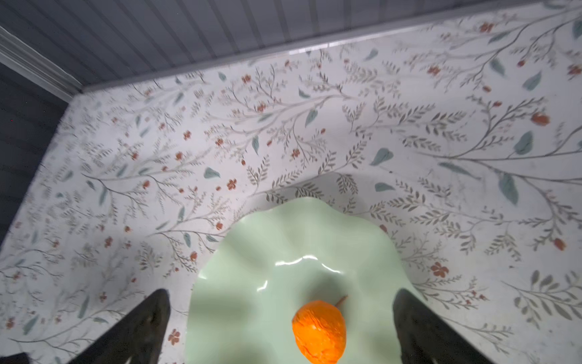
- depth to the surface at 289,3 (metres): 0.372
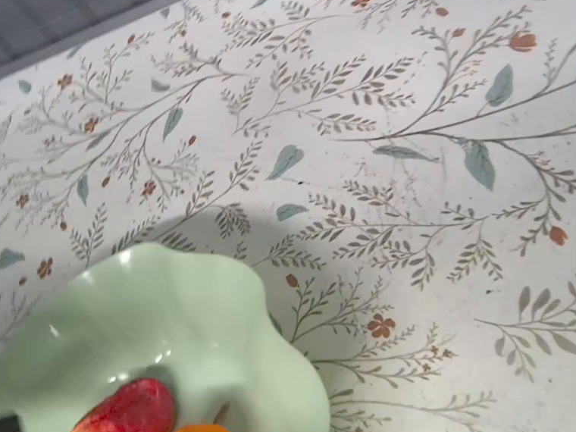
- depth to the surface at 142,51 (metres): 0.482
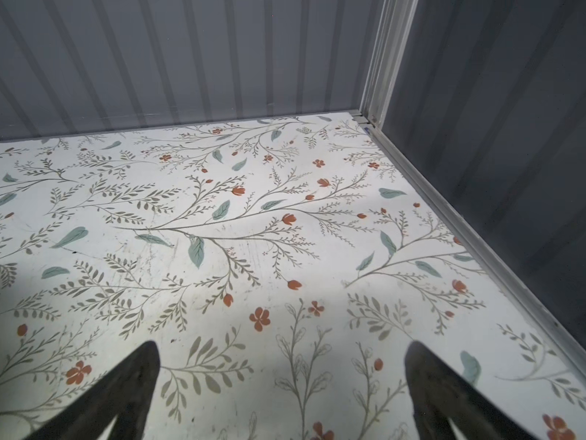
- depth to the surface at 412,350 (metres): 0.095
